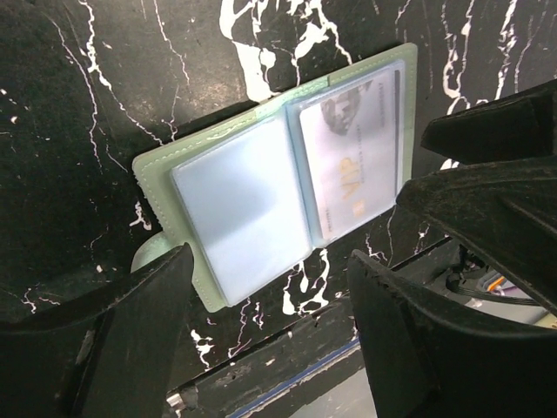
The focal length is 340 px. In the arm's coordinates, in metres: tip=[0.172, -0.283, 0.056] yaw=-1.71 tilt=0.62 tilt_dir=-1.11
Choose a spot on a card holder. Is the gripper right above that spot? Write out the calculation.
Card holder: at (261, 187)
Going straight down, the gripper lands at: (238, 221)
Gap right in the picture ≈ 0.014 m
Gap up in the picture ≈ 0.016 m
Picture right, in the arm's axes = (cos(yaw), sin(yaw)) = (cos(-1.71), sin(-1.71)) = (-0.139, -0.990)
Picture up, in the arm's axes = (-sin(yaw), cos(yaw)) = (0.990, -0.139)
Move = gap right × picture right + gap up × picture up = 0.014 × (-0.139, -0.990) + 0.016 × (0.990, -0.139) = (0.014, -0.016) m
Target = tip + move = (0.172, -0.283) + (0.014, -0.016) = (0.186, -0.299) m
Length of the move = √(0.014² + (-0.016)²) = 0.021 m
Lined up (within 0.02 m)? 0.021 ≥ 0.02, so no
